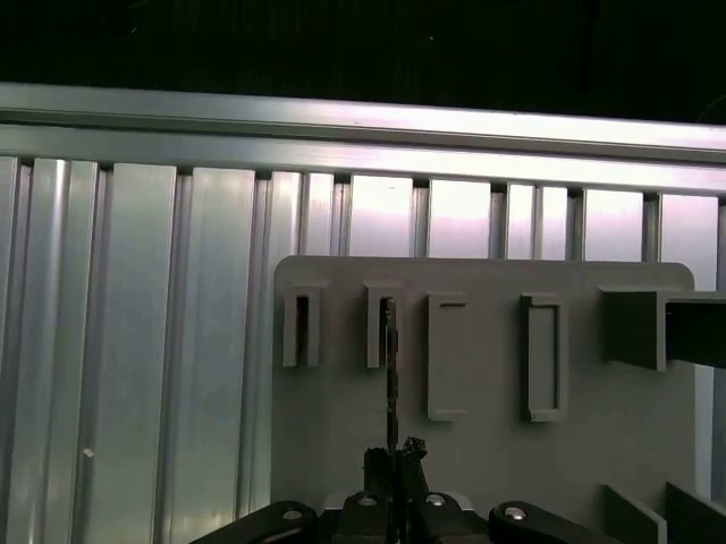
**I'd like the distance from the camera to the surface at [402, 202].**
224 mm

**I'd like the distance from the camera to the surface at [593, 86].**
1051 mm

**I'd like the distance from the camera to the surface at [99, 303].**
220 mm

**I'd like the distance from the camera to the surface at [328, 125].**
224 mm

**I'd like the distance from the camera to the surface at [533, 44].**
1046 mm

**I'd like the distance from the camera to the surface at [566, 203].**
228 mm

